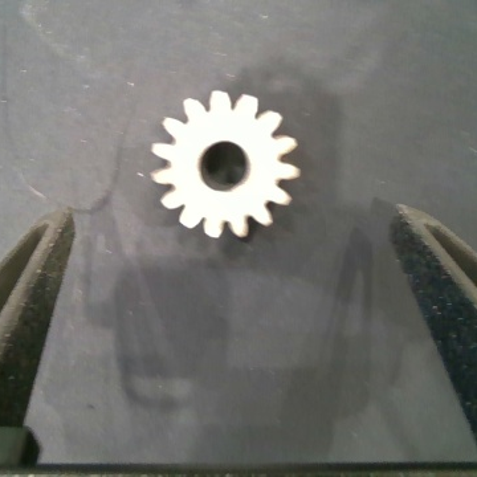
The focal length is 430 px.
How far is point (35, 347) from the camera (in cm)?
9.7
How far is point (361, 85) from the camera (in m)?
0.139
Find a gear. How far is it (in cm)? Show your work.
Pixel: (220, 134)
Edges: (225, 93), (225, 223)
Size in the image = 223 - 93 = 130 px
Actual size ≈ 3.7 cm
Depth = focal length × actual size / size in the image = 430 × 3.7 / 130 = 12.2 cm
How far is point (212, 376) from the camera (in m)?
0.171
